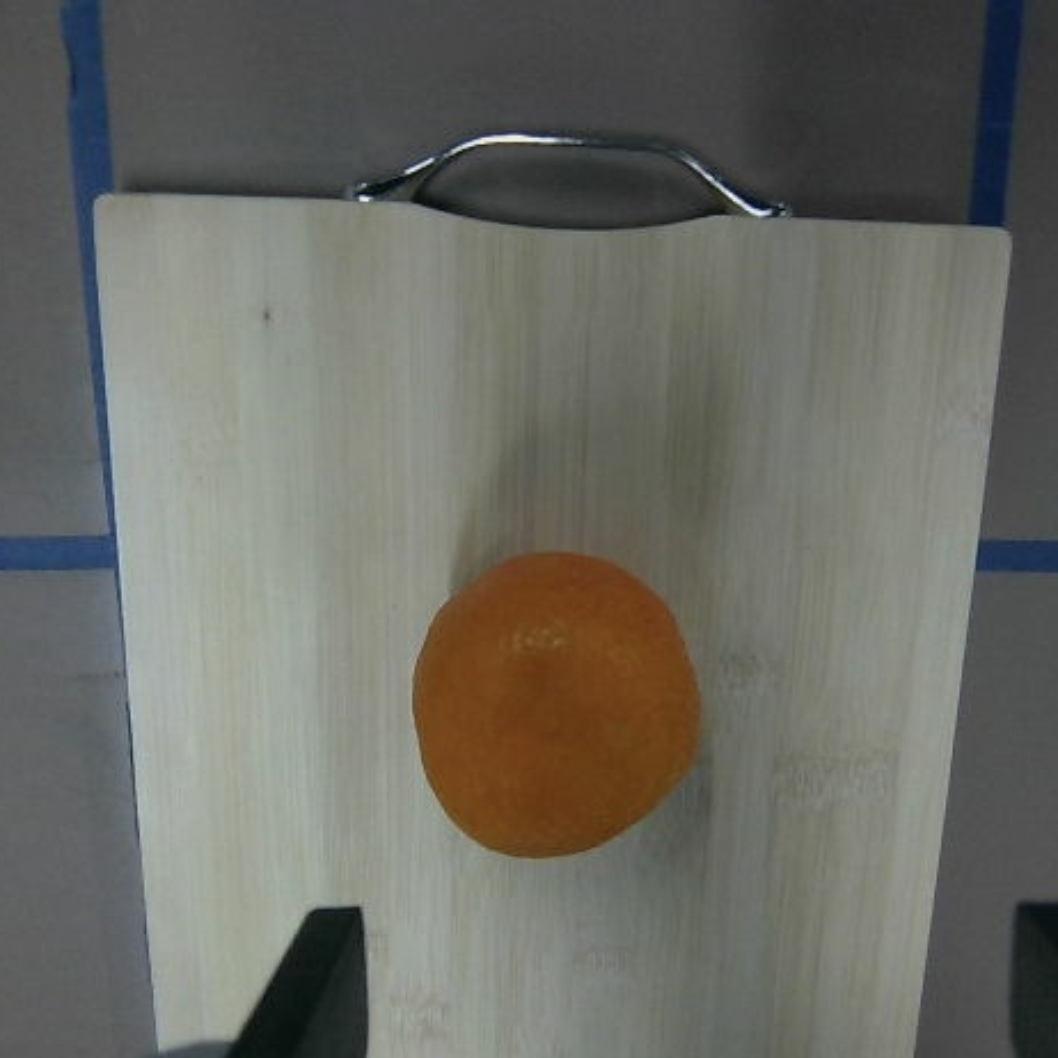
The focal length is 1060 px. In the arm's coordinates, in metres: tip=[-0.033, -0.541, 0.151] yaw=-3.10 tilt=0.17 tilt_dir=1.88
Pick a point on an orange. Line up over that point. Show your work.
Orange: at (553, 676)
Where the gripper would land: (638, 729)
Error right in the image ≈ -0.019 m
Error up in the image ≈ 0.012 m
Image right, in the arm's axes = (cos(yaw), sin(yaw)) = (cos(-3.10), sin(-3.10)) = (-0.999, -0.042)
Image up, in the arm's axes = (-sin(yaw), cos(yaw)) = (0.042, -0.999)
Move = error right * image right + error up * image up = -0.019 * (-0.999, -0.042) + 0.012 * (0.042, -0.999) = (0.019, -0.011) m
Target = tip + move = (-0.033, -0.541) + (0.019, -0.011) = (-0.014, -0.552) m
Length of the move = sqrt(0.019^2 + (-0.011)^2) = 0.022 m
Lined up to begin with (within 0.02 m)? 0.022 >= 0.02, so no
